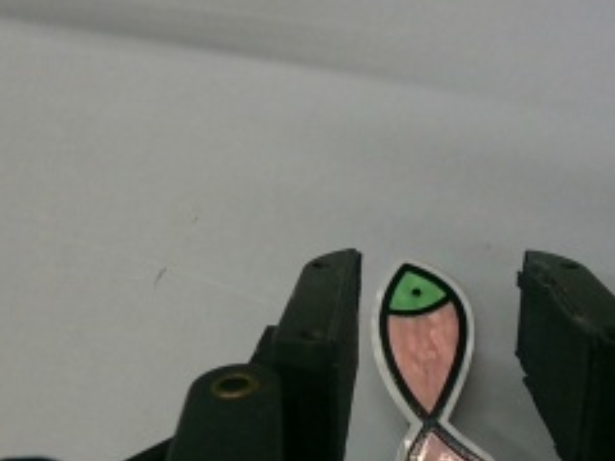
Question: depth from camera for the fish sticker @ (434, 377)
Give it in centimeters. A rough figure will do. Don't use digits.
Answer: twelve centimetres

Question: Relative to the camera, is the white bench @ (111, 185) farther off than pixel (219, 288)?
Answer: yes

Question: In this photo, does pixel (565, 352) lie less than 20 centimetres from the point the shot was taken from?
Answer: yes

